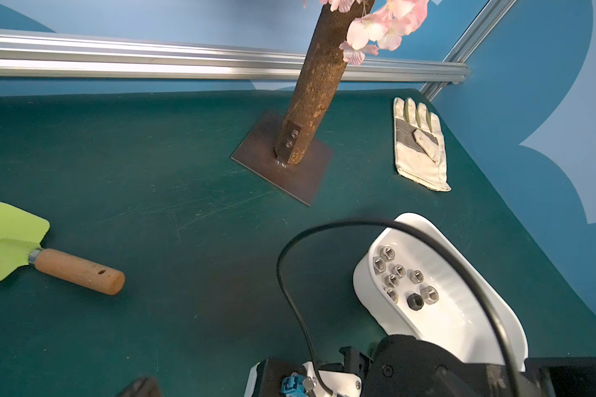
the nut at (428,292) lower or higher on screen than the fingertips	higher
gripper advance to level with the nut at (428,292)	11 inches
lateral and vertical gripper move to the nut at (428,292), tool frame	8 inches to the right / 8 inches down
